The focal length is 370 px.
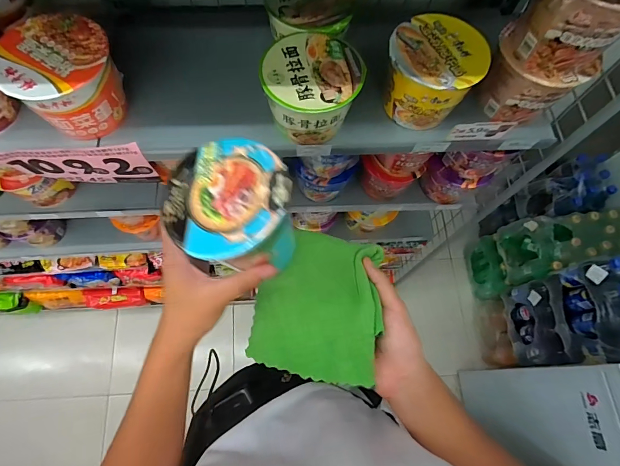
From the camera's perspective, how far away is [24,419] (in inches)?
55.47

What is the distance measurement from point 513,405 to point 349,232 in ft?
2.63

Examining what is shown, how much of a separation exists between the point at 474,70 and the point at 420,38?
0.283ft

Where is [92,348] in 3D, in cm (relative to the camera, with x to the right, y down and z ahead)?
(-95.1, 50.4, 155.4)

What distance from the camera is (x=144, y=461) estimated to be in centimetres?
34.9

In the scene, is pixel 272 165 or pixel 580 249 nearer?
pixel 272 165

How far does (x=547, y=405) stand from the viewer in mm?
1052

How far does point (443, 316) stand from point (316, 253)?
1404 mm

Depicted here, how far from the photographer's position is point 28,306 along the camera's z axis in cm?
132.6

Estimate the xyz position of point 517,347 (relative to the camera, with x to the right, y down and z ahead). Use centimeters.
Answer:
(73.5, 40.9, 133.0)

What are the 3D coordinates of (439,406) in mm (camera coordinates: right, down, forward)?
(132, 177, 378)

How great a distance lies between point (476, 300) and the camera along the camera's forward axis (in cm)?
166.6

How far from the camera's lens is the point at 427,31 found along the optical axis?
526 mm

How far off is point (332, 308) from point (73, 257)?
39.41 inches

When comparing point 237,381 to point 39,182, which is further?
point 39,182

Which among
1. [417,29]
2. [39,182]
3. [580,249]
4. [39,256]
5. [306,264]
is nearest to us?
[306,264]

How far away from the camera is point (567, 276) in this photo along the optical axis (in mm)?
1117

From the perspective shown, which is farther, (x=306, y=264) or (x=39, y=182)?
(x=39, y=182)

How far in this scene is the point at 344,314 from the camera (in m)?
0.39

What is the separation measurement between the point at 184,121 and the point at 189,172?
1.772 feet

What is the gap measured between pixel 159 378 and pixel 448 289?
1564mm

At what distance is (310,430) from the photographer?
384mm

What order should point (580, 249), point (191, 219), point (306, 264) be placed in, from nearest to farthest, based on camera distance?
point (191, 219) < point (306, 264) < point (580, 249)
